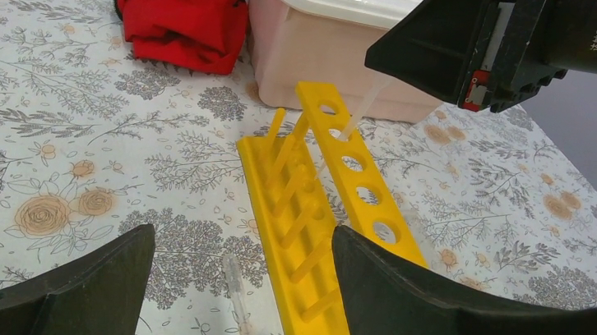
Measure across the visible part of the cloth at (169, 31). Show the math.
Physical span ~ 15.0 cm
Endpoints: (124, 31), (245, 31)
Span in pixels = 245 - 124 = 121 px
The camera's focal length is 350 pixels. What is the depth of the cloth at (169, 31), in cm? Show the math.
Depth = focal length * physical span / span in pixels = 350 * 15.0 / 121 = 43.4 cm
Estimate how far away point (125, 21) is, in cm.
43.0
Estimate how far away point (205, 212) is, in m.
0.33
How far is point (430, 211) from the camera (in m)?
0.41
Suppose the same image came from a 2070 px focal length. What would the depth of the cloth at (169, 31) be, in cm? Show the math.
Depth = focal length * physical span / span in pixels = 2070 * 15.0 / 121 = 256.6 cm
